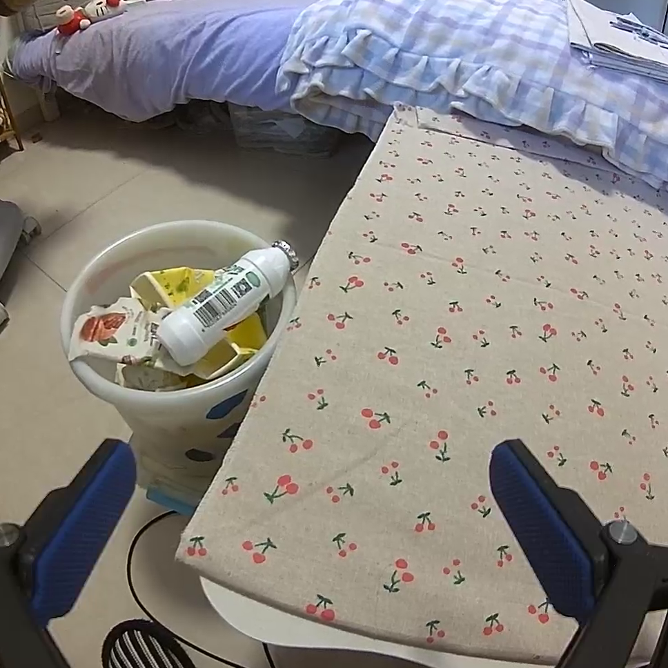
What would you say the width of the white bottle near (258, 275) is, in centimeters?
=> That'd be about 3.3 cm.
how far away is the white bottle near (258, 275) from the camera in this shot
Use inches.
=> Its depth is about 11.5 in.
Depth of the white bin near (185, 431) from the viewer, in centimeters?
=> Looks like 29.8 cm.
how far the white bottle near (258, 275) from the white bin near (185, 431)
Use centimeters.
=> Roughly 12.7 cm.
